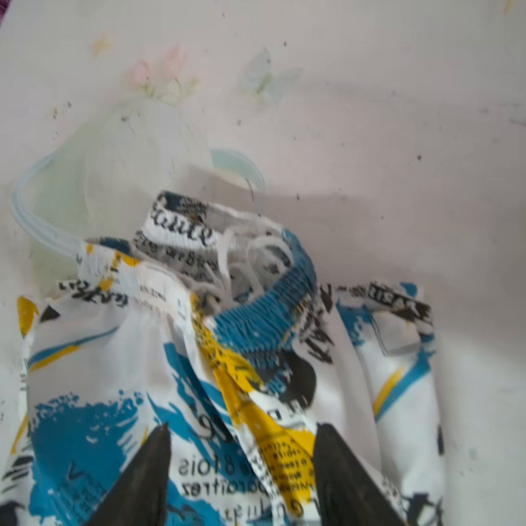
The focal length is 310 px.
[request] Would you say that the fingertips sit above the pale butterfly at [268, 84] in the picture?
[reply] no
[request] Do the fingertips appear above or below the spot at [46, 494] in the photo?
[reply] above
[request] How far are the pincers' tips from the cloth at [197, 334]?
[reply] 6.6 centimetres
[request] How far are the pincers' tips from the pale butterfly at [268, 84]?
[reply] 21.8 centimetres
